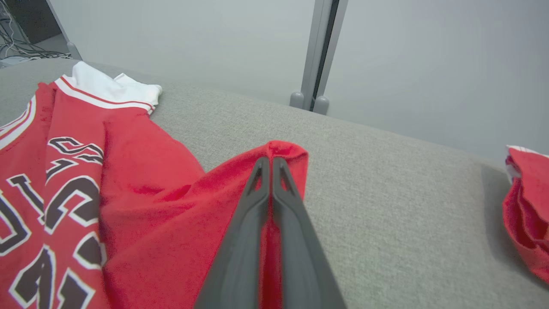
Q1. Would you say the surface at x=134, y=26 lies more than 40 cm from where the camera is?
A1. Yes.

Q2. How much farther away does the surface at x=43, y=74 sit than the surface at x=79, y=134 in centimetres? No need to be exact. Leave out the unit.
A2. 15

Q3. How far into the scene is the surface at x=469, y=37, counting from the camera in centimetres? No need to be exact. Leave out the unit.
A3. 38

